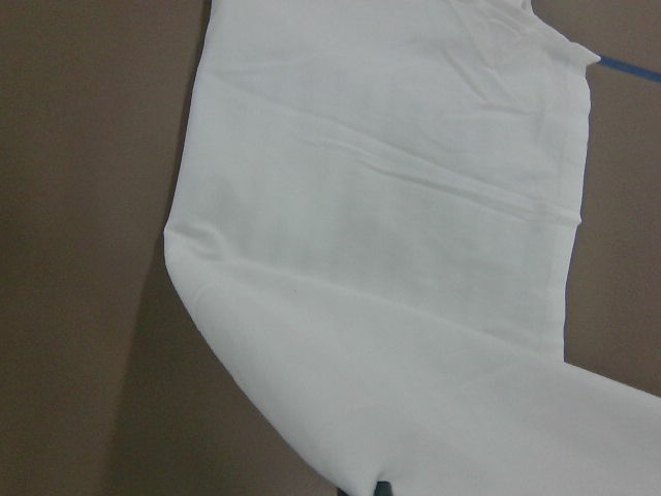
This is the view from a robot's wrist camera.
Operator: From this vantage point, how far off is the spot at pixel [448, 264]? Answer in a sentence.
Robot: Along the camera's viewing axis, the spot at pixel [448, 264] is 39.1 cm out.
Operator: The spot at pixel [452, 252] and the spot at pixel [51, 460]: which one is nearer to the camera? Answer in a sentence.
Robot: Of the spot at pixel [452, 252] and the spot at pixel [51, 460], the lower depth value goes to the spot at pixel [51, 460].
Operator: Determine the distance from the spot at pixel [502, 366] to the spot at pixel [590, 336]. Answer in a sentence.
Robot: The direct distance between the spot at pixel [502, 366] and the spot at pixel [590, 336] works out to 9.9 cm.
Operator: At what distance from the camera does the spot at pixel [544, 64] appear? Answer in a sentence.
Robot: From where the picture was taken, the spot at pixel [544, 64] is about 43.4 cm away.
Operator: Say how far the spot at pixel [452, 252] is from the spot at pixel [544, 64]. Answer in a sentence.
Robot: Going straight from the spot at pixel [452, 252] to the spot at pixel [544, 64] covers 19.8 cm.
Operator: How far into the scene is the spot at pixel [590, 336], counting from the camera? Answer in a sentence.
Robot: The spot at pixel [590, 336] is at a depth of 42.8 cm.
